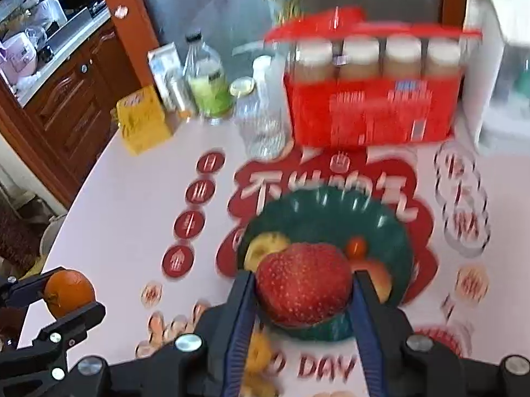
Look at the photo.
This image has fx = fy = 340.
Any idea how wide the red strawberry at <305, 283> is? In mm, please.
approx. 33 millimetres
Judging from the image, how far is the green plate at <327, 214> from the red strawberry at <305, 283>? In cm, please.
approx. 39.7 centimetres
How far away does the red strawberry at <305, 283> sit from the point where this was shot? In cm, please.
approx. 10.7 centimetres
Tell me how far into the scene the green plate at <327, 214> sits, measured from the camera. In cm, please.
approx. 50.2 centimetres
